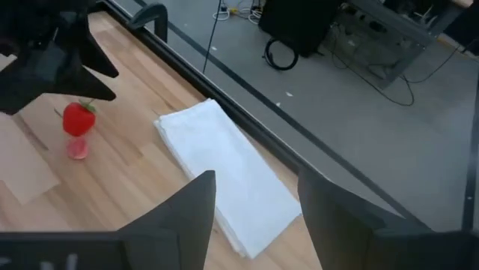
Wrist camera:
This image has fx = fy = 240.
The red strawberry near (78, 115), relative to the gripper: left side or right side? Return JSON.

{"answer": "left"}

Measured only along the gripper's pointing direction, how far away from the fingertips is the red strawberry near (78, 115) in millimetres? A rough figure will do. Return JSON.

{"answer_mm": 206}

